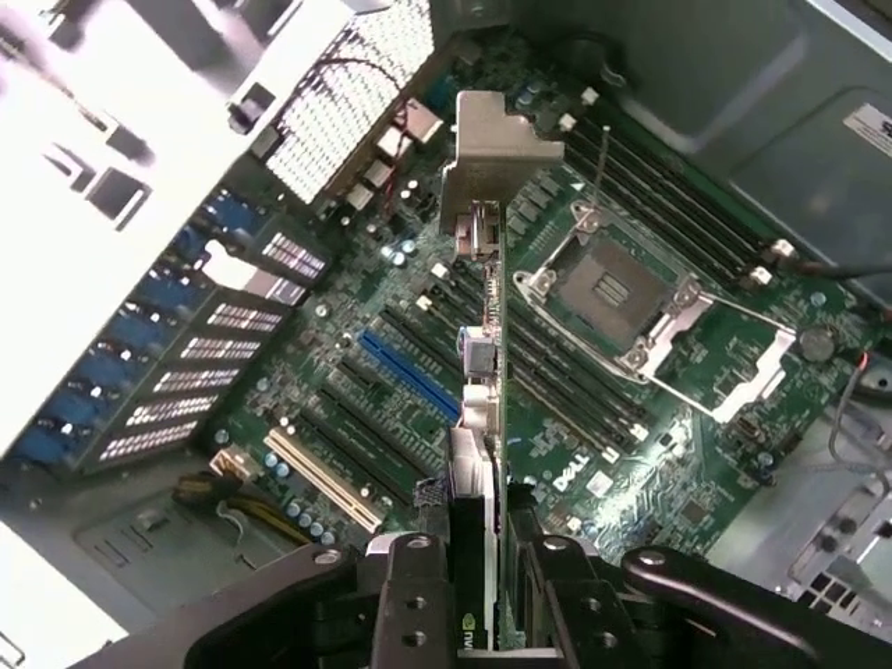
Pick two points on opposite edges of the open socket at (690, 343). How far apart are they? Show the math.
Physical size: about 13.9 cm
Endpoints: (551, 255), (769, 394)
Apparent size = sqrt((769 - 551)^2 + (394 - 255)^2) = 259 px
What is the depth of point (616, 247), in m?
0.329
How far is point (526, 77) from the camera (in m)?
0.338
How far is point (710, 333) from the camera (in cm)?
32.7
